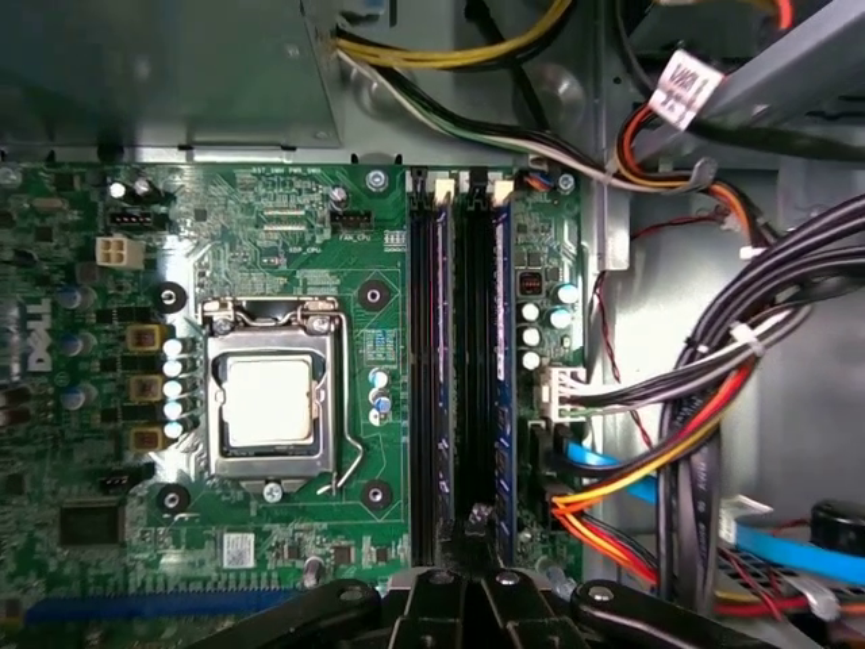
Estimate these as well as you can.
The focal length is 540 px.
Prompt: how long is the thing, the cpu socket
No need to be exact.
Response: Roughly 7 cm.

